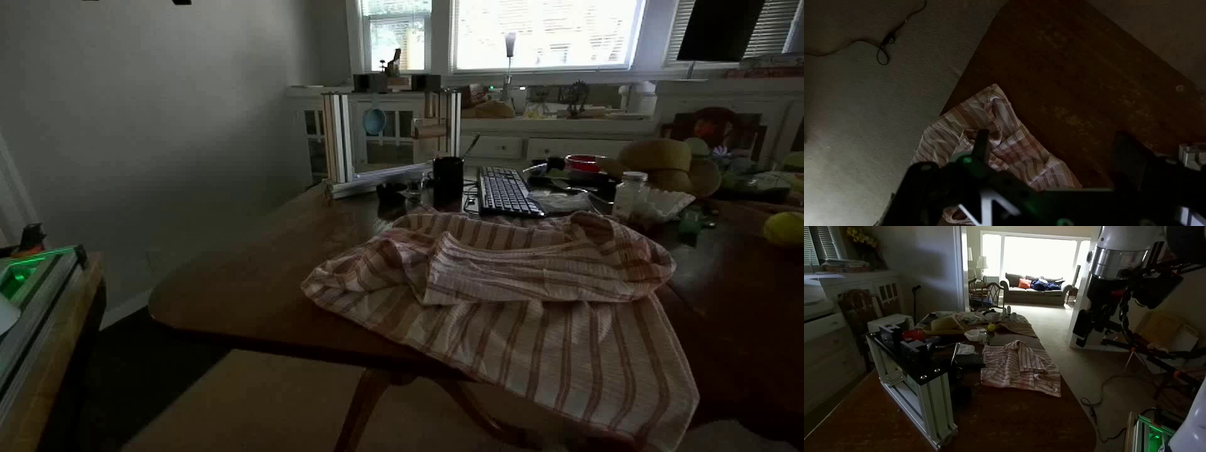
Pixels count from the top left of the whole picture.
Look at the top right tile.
Q1. Work out how far the cloth at 1030,153 is from the surface at 1003,36.
A) 0.14 meters B) 0.06 meters C) 0.66 meters D) 0.30 meters
A1. D

Q2. Work out how far the surface at 884,189 is from the surface at 824,114.
A) 0.83 meters B) 0.50 meters C) 2.27 meters D) 1.37 meters
A2. A

Q3. Work out how far the surface at 828,149 is from the surface at 874,104.
A) 0.83 meters B) 0.57 meters C) 0.39 meters
A3. A

Q4. Work out how far the surface at 858,147 is from the surface at 806,22.
A) 1.01 meters B) 1.47 meters C) 2.14 meters
A4. A

Q5. I'm checking: the cloth at 1030,153 further than 0.44 meters from the camera?
A) Yes B) No
A5. A

Q6. Could you estimate how far the surface at 806,22 is from the camera?
A) 1.54 meters B) 0.90 meters C) 0.53 meters
A6. A

Q7. So which is further, the surface at 874,104 or the surface at 858,147?
A) the surface at 874,104 B) the surface at 858,147
A7. B

Q8. How far back from the lens is the surface at 824,114?
A) 2.68 meters B) 5.31 meters C) 1.91 meters D) 3.78 meters
A8. C

